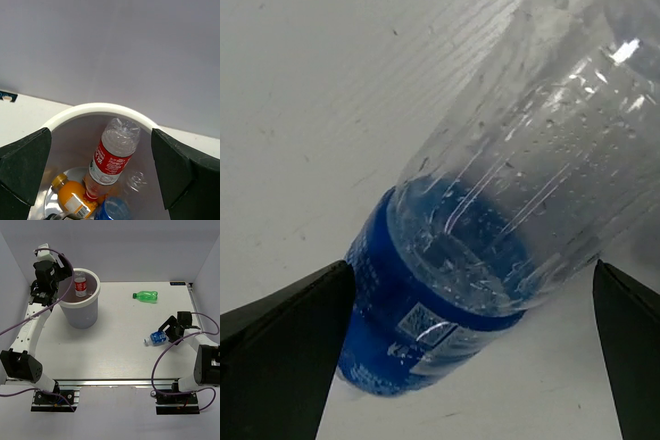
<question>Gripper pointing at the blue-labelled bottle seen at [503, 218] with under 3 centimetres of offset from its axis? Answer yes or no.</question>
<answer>Yes.</answer>
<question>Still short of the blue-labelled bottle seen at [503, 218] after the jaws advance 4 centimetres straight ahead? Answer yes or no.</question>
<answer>No.</answer>
